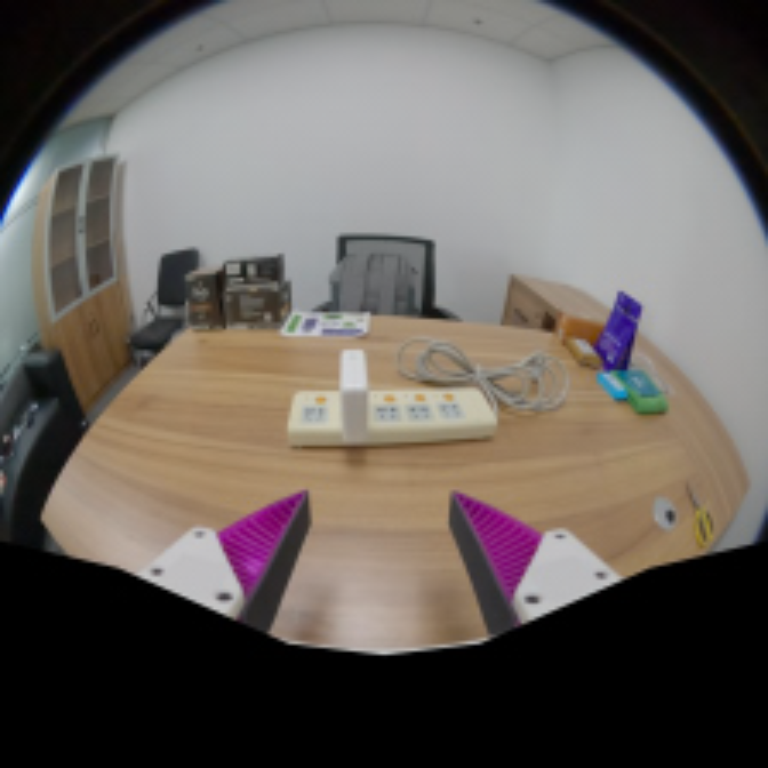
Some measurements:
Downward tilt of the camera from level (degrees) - 34 degrees
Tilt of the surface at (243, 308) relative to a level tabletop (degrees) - 90 degrees
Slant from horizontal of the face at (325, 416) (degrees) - 2 degrees
